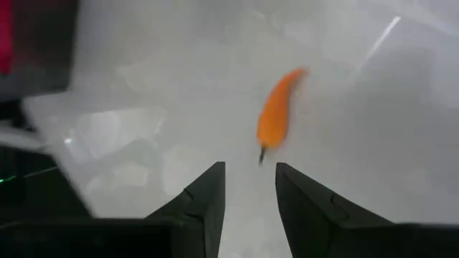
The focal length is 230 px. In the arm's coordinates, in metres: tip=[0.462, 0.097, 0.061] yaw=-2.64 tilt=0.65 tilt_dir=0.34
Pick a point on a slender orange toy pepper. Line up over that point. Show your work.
Slender orange toy pepper: at (273, 121)
Where the gripper would land: (298, 141)
Error right in the image: about -0.014 m
Error up in the image: about 0.014 m
Image right, in the arm's axes = (cos(yaw), sin(yaw)) = (cos(-2.64), sin(-2.64)) = (-0.877, -0.481)
Image up, in the arm's axes = (-sin(yaw), cos(yaw)) = (0.481, -0.877)
Move = error right * image right + error up * image up = -0.014 * (-0.877, -0.481) + 0.014 * (0.481, -0.877) = (0.019, -0.006) m
Goal = tip + move = (0.462, 0.097) + (0.019, -0.006) = (0.481, 0.091) m
Length of the move = sqrt(0.019^2 + (-0.006)^2) = 0.01992 m
Already lined up (within 0.02 m)? 0.01992 < 0.02, so yes
